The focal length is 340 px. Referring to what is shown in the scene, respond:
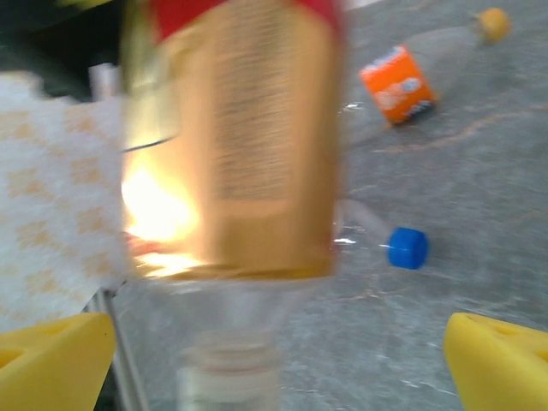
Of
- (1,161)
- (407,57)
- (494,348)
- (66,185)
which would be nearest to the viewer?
(494,348)

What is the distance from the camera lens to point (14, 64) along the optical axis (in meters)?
0.11

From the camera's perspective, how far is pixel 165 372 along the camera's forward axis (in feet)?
1.31

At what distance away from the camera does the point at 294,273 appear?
8.3 centimetres

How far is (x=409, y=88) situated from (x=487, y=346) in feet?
0.99

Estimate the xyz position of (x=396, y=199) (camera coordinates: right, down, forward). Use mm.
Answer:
(115, -4, 324)

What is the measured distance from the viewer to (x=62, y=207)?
0.60 metres

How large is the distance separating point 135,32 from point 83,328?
0.08 m

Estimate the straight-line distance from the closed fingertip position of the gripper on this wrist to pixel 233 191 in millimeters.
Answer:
41

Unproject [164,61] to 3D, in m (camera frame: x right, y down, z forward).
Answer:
(-0.030, -0.038, 0.089)

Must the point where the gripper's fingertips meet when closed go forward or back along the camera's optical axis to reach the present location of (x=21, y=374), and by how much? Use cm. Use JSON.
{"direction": "back", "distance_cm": 3.0}

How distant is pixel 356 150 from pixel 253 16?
333 millimetres

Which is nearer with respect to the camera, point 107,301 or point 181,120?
point 181,120

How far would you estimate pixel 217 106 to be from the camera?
83 mm

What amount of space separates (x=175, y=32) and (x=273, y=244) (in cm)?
6.2

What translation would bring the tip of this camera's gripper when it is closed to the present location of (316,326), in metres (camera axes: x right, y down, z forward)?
(0.035, 0.077, 0.208)

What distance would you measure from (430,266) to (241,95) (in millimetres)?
237

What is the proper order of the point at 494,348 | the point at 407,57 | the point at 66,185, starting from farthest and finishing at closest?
1. the point at 66,185
2. the point at 407,57
3. the point at 494,348

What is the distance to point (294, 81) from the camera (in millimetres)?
85

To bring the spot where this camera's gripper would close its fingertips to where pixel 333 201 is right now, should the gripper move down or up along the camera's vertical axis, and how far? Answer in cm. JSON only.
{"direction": "up", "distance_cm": 3.5}

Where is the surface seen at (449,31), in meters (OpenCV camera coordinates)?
(0.215, -0.214, 0.414)

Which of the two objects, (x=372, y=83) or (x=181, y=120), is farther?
(x=372, y=83)

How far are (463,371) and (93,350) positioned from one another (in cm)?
9.5

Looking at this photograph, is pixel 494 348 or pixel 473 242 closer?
pixel 494 348

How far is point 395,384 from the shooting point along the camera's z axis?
234 mm

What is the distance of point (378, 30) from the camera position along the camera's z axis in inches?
20.88

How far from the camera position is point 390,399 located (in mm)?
231
